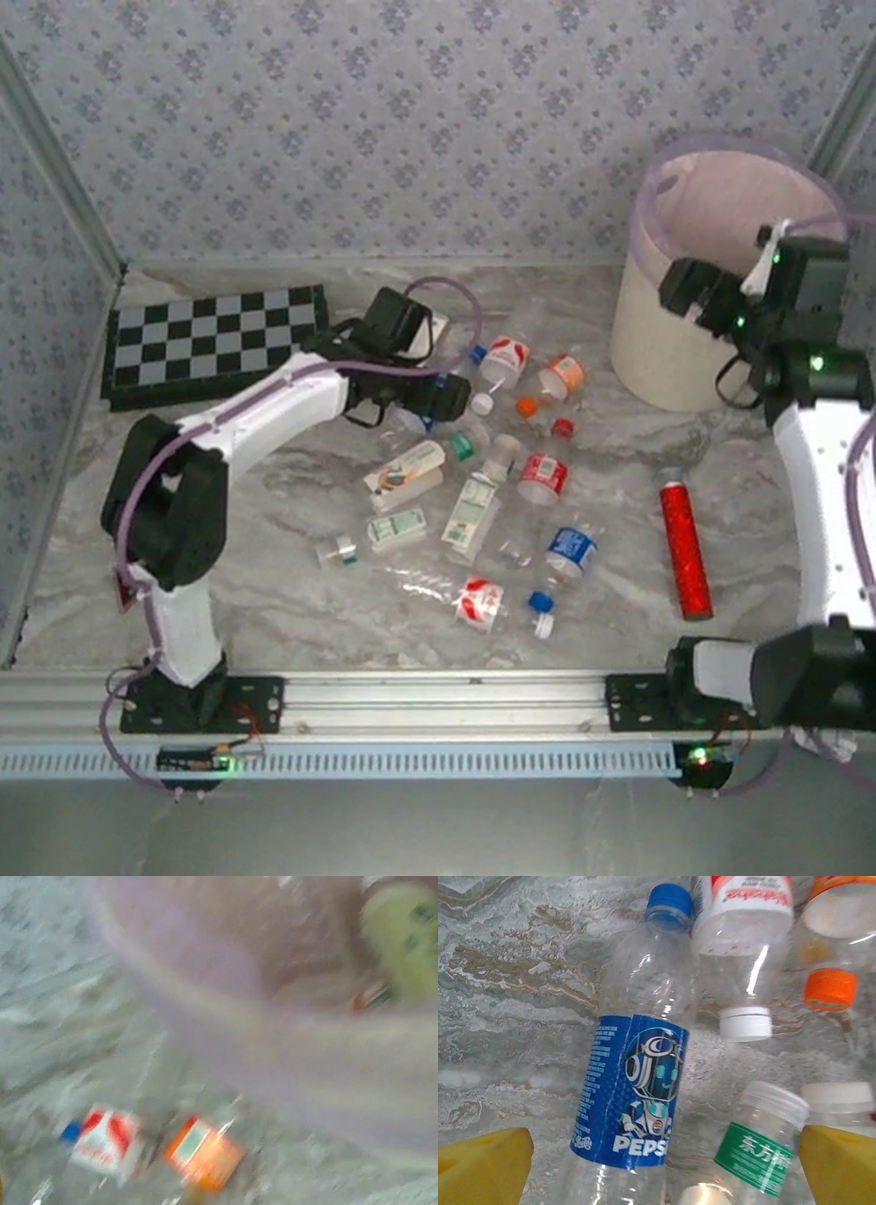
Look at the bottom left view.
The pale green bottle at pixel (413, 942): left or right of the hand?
right
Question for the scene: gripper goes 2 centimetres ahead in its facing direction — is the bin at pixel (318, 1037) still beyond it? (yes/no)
Yes
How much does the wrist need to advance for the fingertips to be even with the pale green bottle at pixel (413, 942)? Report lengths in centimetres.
22.8
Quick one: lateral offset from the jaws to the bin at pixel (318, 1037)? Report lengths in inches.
right: 0.9
